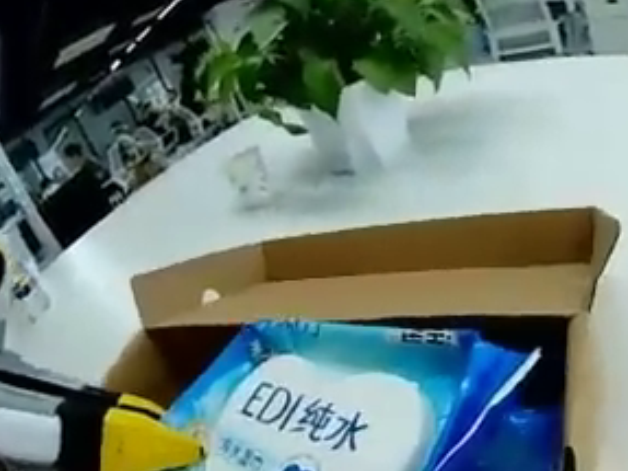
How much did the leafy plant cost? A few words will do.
Can't tell from the photo
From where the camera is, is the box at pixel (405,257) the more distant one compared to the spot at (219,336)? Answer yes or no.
yes
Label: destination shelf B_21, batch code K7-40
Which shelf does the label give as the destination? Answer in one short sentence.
The destination shelf is B_21.
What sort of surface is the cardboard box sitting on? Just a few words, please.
A white tabletop
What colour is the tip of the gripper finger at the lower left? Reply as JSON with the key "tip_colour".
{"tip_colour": "yellow"}
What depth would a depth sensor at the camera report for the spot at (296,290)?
35.7 centimeters
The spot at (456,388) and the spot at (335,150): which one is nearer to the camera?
the spot at (456,388)
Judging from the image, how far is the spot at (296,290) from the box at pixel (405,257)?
9.0 centimeters
